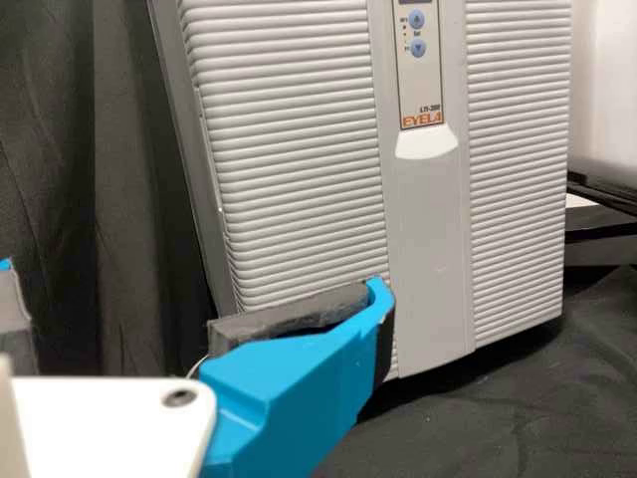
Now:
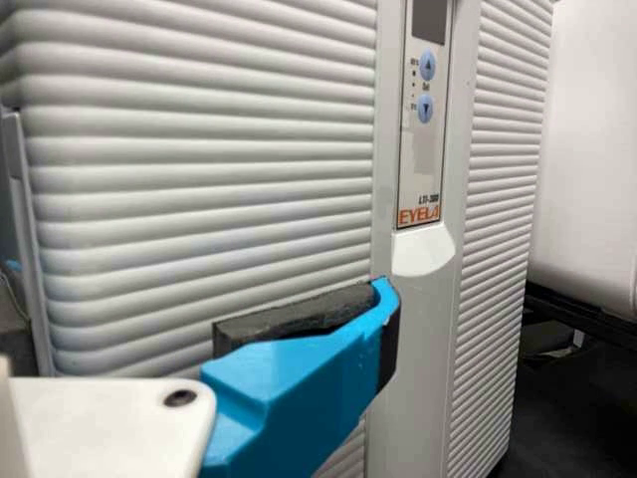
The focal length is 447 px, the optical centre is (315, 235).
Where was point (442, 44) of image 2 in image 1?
[429, 2]
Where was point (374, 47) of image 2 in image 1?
[367, 20]
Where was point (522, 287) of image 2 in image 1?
[559, 176]
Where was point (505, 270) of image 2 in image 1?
[530, 160]
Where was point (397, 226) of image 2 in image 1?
[401, 128]
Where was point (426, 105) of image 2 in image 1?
[418, 45]
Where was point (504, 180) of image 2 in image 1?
[516, 89]
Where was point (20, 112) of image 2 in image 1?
[193, 87]
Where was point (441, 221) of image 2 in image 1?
[444, 123]
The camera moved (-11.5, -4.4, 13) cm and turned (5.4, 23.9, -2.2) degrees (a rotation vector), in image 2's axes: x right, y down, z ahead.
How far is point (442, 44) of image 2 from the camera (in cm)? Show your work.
In image 1: (429, 2)
Lens distortion: small
Without the rotation = (429, 2) rotated by (-5.4, -23.9, 2.2) degrees = (246, 58)
Shift in x = 246 - 442 = -196 px
Pixels from centre = 246 - 315 = -69 px
Depth = (focal length * move right - pixels from centre * move ahead) / shift = (447 * (-11.5) - (-69) * 13) / (-196) = (-5140.5 - (-897)) / (-196) = -4243.5 / (-196) = 21.7 cm
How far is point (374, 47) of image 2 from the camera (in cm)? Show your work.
In image 1: (367, 20)
Lens distortion: small
Without the rotation = (367, 20) rotated by (-5.4, -23.9, 2.2) degrees = (185, 62)
Shift in x = 185 - 374 = -189 px
Pixels from centre = 185 - 315 = -130 px
Depth = (focal length * move right - pixels from centre * move ahead) / shift = (447 * (-11.5) - (-130) * 13) / (-189) = (-5140.5 - (-1690)) / (-189) = -3450.5 / (-189) = 18.3 cm
